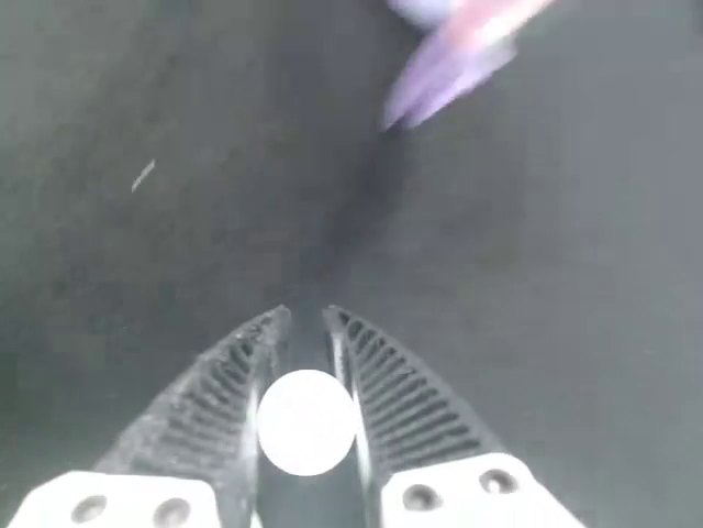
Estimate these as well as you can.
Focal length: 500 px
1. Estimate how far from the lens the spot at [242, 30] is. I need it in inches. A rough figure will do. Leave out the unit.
9
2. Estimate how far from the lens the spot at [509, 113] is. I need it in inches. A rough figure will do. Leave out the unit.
11
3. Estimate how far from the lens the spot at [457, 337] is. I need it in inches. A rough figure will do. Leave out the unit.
10
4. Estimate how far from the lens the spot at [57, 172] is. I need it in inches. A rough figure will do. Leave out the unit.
8
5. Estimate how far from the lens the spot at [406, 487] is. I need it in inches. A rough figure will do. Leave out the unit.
3
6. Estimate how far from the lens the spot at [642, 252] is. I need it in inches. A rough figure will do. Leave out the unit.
12
